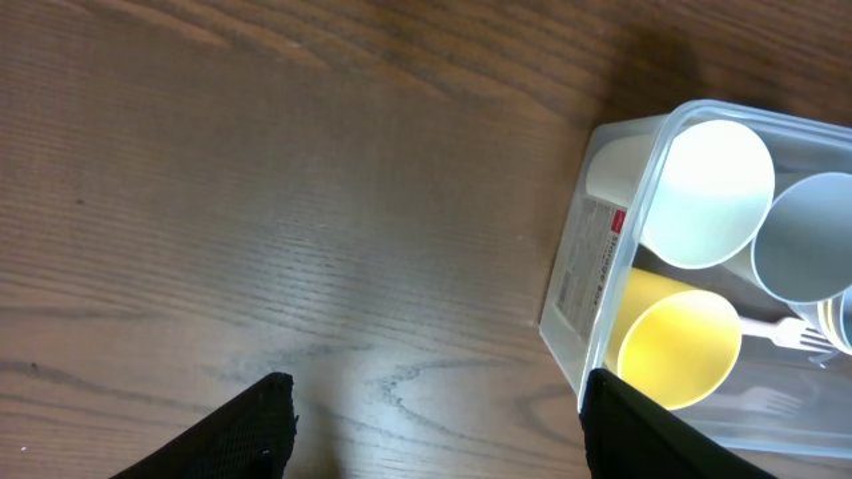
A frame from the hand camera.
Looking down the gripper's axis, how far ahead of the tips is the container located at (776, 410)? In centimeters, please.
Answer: 20.8
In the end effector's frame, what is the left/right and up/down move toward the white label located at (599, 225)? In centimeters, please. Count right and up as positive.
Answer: +10.1, -3.2
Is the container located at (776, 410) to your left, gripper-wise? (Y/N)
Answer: N
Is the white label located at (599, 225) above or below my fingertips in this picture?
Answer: above
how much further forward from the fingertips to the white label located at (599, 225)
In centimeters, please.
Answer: 16.2
